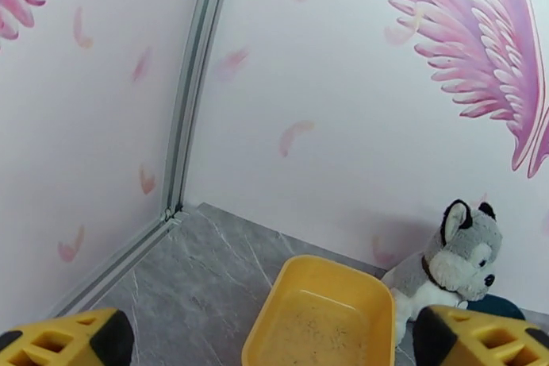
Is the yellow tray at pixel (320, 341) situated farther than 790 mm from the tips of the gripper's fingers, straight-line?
nope
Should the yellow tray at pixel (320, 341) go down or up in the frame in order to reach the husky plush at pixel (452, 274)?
up
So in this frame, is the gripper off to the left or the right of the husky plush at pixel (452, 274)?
left
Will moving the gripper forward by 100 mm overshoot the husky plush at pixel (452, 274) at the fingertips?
nope
